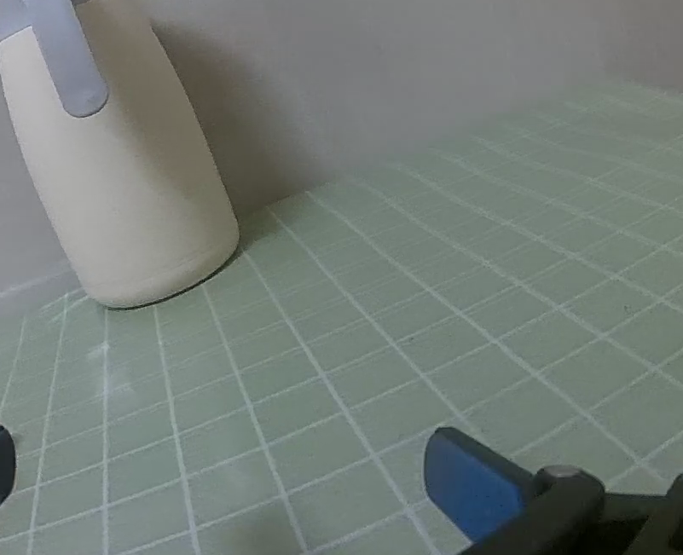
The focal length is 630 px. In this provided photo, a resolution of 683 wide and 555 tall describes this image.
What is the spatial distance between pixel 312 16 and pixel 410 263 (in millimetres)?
274

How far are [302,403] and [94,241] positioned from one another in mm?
212

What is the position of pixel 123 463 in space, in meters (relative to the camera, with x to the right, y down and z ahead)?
(-0.098, 0.086, 0.270)

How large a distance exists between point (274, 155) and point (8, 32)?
0.257 meters

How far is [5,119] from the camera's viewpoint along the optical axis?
473mm

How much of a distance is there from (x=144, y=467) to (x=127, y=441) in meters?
0.028

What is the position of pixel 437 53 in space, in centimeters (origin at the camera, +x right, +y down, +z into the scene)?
(9.5, -20.8, 56.8)

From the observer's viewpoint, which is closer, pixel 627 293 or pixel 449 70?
pixel 627 293

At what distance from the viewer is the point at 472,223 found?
1.298 ft

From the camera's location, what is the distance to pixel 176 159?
1.342ft

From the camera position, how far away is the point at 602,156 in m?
0.431

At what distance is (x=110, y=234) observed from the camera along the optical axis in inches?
15.82

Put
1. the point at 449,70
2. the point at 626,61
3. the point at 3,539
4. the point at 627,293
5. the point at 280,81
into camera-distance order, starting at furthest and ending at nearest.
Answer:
the point at 626,61 → the point at 449,70 → the point at 280,81 → the point at 627,293 → the point at 3,539

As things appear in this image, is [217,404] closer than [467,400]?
No

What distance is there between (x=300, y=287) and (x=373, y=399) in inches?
5.22

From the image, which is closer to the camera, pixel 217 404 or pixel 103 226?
pixel 217 404

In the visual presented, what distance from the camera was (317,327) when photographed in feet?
1.103

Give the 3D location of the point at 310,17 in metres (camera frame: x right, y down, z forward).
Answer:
(-0.021, -0.227, 0.524)

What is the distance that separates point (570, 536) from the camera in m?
0.078

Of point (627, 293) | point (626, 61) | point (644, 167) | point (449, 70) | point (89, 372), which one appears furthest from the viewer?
point (626, 61)

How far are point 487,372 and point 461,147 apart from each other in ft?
1.041

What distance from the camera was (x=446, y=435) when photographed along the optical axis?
0.429 ft

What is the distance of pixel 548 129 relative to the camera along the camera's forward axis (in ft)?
1.693
